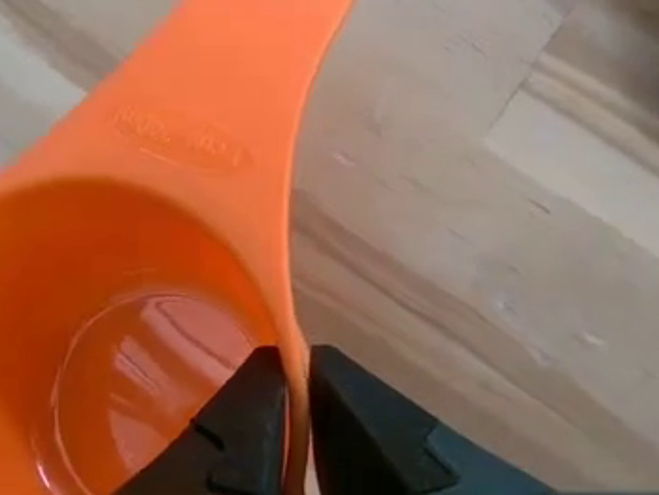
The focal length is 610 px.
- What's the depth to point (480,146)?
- 0.159 meters
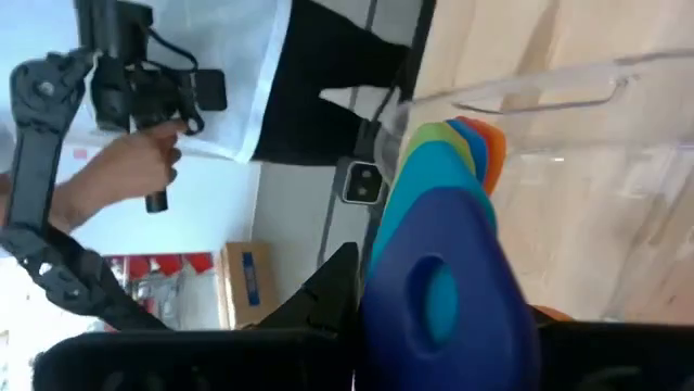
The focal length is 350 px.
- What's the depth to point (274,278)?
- 3.265 meters
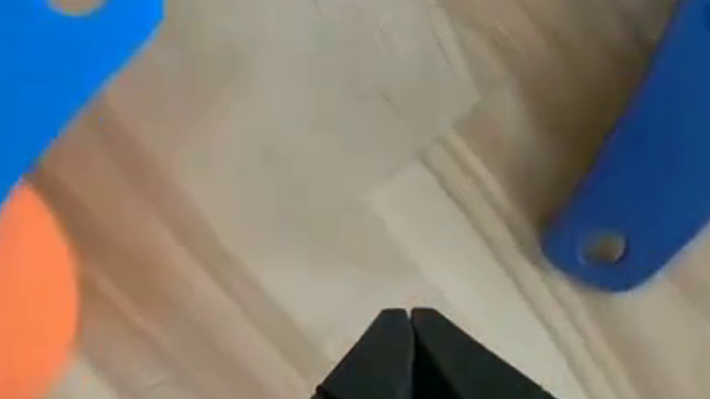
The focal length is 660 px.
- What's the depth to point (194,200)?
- 0.169 meters
